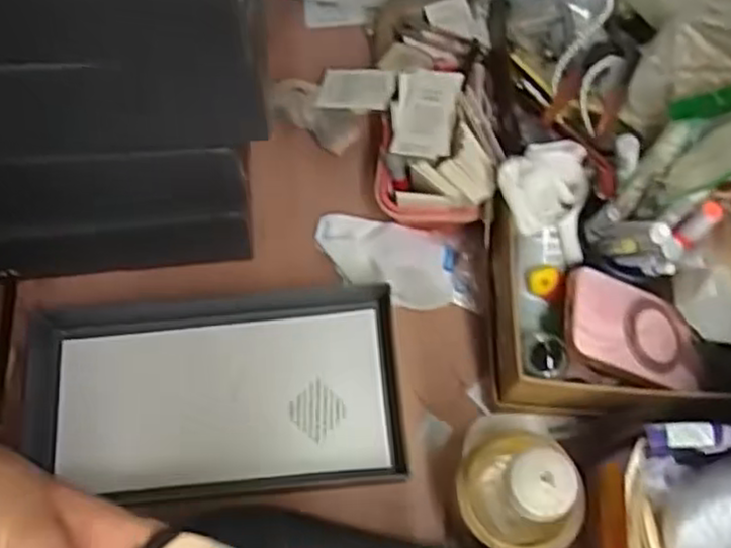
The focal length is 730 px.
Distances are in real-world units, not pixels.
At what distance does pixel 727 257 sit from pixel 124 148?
0.489m

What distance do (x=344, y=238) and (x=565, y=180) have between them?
203 mm

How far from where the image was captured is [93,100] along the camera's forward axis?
433 mm

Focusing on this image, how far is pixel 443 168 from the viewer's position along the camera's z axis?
59.6 cm

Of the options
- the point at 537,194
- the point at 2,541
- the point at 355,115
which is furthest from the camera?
the point at 355,115

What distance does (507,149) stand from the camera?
1.904 feet

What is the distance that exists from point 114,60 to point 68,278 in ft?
1.029

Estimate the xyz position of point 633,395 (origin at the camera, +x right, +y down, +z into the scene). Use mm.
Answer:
(191, 87, 519)

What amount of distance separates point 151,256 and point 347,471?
0.818ft

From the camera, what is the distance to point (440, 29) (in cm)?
70.6

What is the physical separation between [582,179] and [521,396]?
17.5cm

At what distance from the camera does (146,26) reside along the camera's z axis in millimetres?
367

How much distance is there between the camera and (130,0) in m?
0.344

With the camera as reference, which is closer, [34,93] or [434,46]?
[34,93]

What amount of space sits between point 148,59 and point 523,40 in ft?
1.319

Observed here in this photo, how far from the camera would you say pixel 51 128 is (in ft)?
1.504

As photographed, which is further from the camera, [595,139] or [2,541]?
[595,139]

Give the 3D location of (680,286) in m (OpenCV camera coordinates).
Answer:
(0.231, 0.009, 0.534)

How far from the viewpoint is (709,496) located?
17.22 inches

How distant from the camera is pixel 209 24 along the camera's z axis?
1.195 feet

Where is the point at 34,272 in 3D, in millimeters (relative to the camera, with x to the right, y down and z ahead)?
(-288, -1, 632)

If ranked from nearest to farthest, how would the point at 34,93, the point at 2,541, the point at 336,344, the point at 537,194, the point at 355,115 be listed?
the point at 2,541, the point at 34,93, the point at 537,194, the point at 336,344, the point at 355,115

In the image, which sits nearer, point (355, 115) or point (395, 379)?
point (395, 379)
